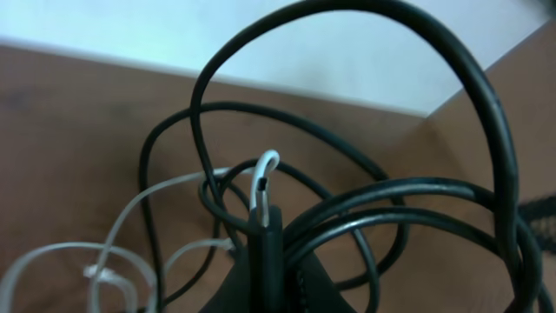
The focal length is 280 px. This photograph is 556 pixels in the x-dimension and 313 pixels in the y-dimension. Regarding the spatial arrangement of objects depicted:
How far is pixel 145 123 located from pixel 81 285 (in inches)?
8.48

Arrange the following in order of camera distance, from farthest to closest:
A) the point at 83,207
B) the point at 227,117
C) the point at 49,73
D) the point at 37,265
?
the point at 227,117
the point at 49,73
the point at 83,207
the point at 37,265

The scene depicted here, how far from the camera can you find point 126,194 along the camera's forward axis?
13.13 inches

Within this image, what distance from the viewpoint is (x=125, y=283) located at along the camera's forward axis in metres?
0.28

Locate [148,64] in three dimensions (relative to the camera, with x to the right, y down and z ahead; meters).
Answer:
(-0.217, -0.151, 0.460)

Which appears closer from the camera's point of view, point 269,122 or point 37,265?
point 37,265

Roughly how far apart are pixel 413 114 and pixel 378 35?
38.5 cm

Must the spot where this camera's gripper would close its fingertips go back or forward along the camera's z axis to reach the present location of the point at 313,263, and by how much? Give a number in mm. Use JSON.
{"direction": "back", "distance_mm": 19}

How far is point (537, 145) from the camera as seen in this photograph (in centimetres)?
68.5

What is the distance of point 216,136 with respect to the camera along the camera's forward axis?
0.45 m

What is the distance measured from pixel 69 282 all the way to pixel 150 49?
0.34 metres

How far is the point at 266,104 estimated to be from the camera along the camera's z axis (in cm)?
55.1

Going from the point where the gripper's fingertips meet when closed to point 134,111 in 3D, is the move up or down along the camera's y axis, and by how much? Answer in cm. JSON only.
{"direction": "up", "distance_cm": 9.9}

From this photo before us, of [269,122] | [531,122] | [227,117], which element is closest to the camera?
[227,117]

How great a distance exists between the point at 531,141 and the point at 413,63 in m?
0.36

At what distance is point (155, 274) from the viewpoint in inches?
11.88

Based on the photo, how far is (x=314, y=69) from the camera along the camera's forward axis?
592mm

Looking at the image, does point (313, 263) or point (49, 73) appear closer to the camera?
point (313, 263)

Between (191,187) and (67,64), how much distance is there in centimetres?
24.7

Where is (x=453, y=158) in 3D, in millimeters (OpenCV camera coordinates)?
(509, 4, 825)

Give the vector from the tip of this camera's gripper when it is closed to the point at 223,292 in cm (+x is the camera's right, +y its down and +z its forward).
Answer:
(-1.1, -0.4, -3.3)

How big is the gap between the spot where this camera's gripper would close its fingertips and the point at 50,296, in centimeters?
27.6

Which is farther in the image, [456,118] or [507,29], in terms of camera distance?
[456,118]

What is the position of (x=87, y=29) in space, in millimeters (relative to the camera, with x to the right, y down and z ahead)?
(-267, -177, 386)

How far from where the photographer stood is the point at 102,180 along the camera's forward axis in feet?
1.08

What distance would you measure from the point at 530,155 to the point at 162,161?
2.765ft

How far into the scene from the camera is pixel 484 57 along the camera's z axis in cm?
74.3
